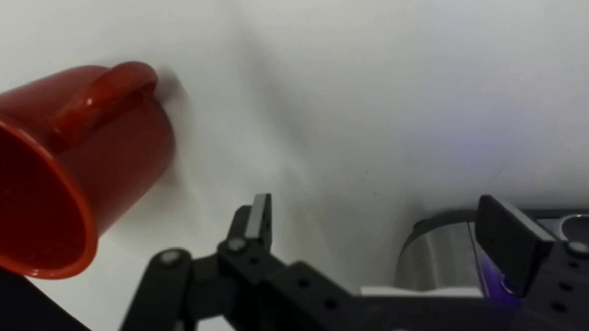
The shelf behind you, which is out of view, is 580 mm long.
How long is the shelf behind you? 580 mm
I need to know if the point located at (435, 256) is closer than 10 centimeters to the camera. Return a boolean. False
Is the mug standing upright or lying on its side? It is lying on its side.
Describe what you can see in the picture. A red mug lies on a white surface at the left, with the black gripper along the bottom edge and a shiny silver and black object with a purplish glow at the lower right.
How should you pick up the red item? Grip it gently by its handle or rim so that it doesn't slip or chip.
